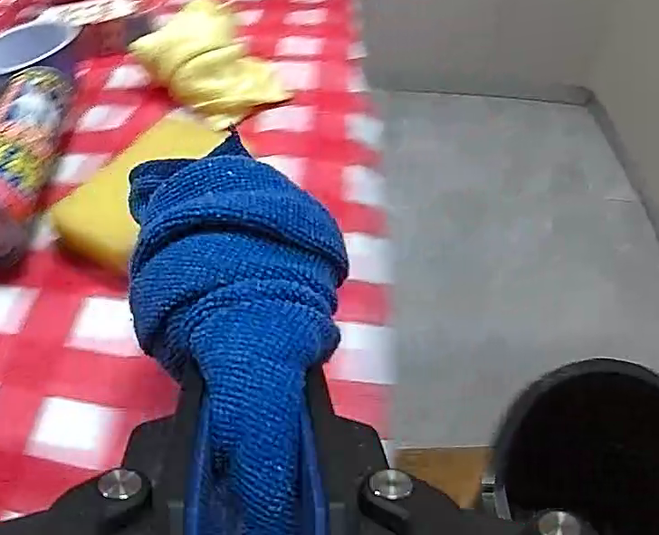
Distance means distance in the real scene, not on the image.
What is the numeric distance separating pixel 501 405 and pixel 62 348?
3.650 feet

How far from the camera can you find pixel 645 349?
1269mm

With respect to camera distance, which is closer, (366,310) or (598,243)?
(366,310)

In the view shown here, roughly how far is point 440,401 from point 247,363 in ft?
3.762

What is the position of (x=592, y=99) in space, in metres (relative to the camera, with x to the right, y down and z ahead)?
(1.031, -0.619, 1.898)

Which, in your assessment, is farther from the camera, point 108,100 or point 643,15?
point 643,15

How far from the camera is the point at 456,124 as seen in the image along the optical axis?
184.9 cm

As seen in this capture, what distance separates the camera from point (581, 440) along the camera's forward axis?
543 millimetres

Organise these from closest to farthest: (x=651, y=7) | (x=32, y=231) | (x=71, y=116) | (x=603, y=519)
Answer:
(x=32, y=231) → (x=71, y=116) → (x=603, y=519) → (x=651, y=7)

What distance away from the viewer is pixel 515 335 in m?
1.300

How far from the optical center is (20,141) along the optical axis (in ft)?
0.867

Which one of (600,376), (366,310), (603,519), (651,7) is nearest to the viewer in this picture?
(366,310)

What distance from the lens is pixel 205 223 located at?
0.124 metres

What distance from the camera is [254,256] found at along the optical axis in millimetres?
121

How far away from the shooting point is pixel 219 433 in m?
0.097

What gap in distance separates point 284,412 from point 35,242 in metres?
0.235

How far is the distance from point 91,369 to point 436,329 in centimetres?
114.6

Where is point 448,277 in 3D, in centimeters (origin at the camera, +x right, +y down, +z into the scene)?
(30.8, 2.7, 141.1)

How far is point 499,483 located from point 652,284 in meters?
1.294

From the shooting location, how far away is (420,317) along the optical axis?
1.331m

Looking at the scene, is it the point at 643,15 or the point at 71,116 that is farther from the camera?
the point at 643,15

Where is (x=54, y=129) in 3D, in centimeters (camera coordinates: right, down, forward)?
(-16.4, -8.2, 29.6)

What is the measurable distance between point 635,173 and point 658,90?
0.987 feet
